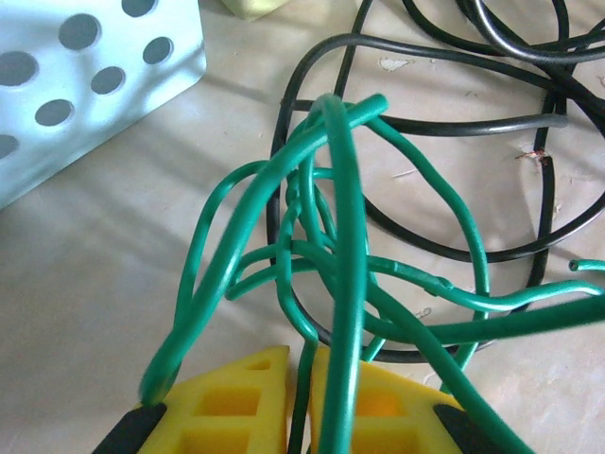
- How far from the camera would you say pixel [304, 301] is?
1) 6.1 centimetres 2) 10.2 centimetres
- 2
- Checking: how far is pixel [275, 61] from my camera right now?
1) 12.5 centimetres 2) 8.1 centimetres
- 1
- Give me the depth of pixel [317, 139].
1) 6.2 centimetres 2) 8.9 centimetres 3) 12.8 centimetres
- 1
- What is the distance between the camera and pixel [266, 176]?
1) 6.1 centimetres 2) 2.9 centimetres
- 1
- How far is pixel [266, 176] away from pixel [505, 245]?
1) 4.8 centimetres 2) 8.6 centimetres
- 2
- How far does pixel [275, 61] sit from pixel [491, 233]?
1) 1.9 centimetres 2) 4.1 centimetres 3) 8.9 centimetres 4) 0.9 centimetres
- 3
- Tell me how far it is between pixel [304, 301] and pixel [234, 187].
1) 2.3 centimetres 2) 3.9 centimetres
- 2
